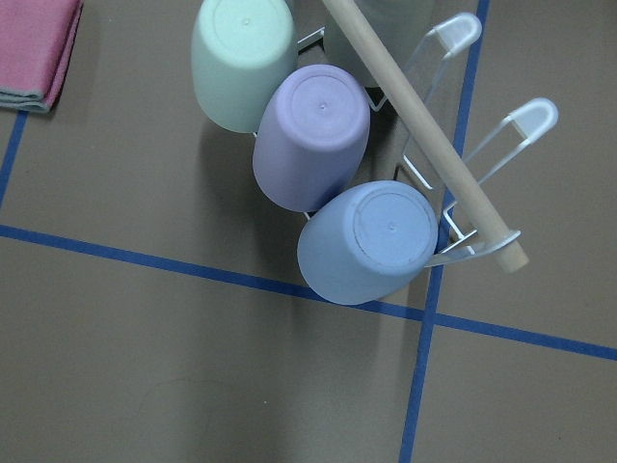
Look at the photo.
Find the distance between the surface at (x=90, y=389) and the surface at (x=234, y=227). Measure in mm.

187mm

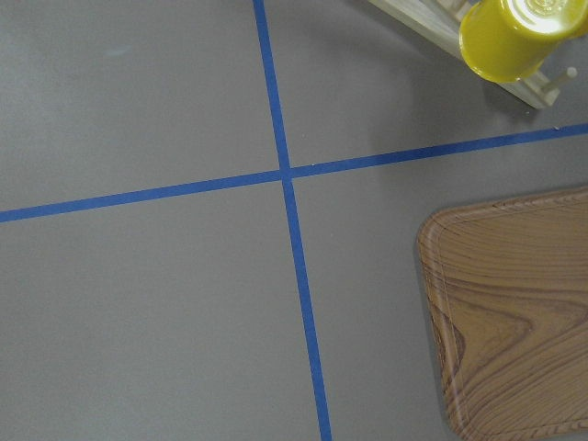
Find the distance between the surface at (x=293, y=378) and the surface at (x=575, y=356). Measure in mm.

252mm

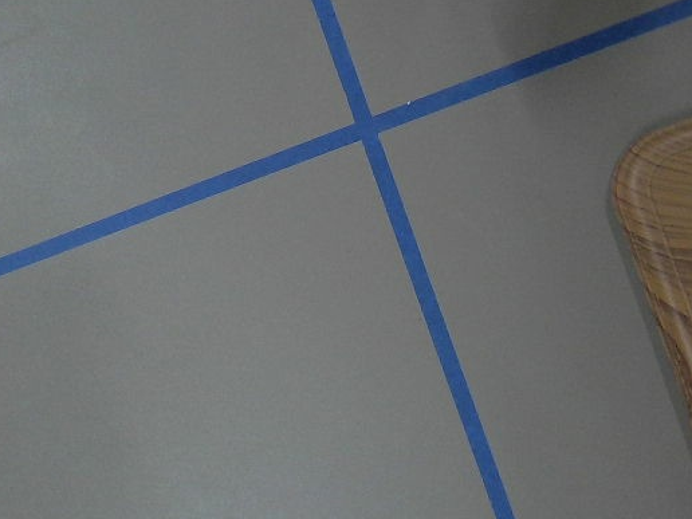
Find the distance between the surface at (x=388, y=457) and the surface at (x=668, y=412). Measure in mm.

155mm

